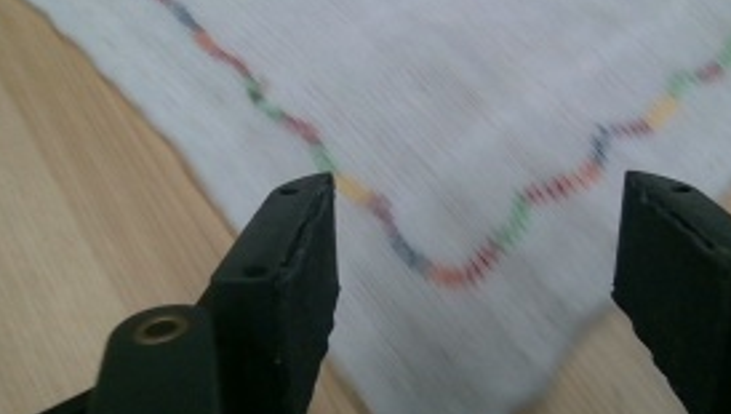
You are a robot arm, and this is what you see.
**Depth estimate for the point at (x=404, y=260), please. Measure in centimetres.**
about 14.3 cm

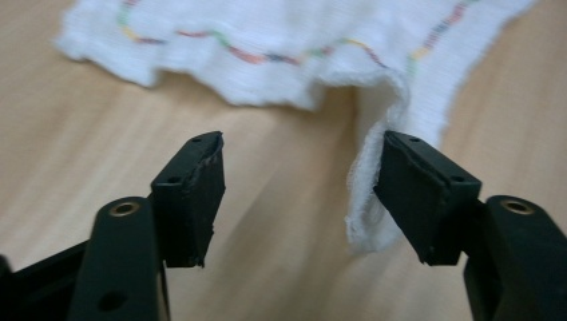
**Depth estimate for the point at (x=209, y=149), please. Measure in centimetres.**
about 9.2 cm

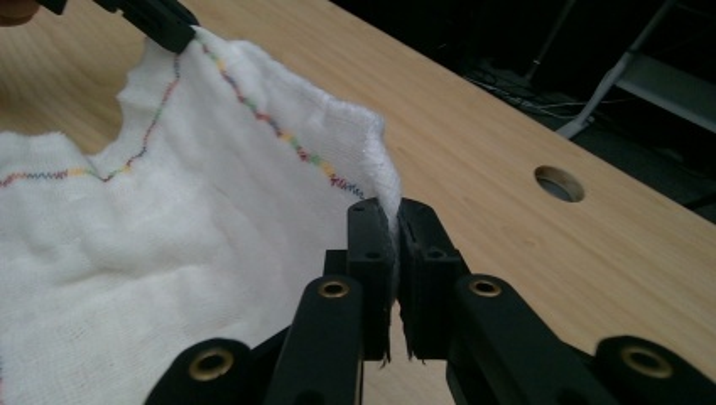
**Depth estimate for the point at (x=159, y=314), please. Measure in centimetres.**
about 19.7 cm

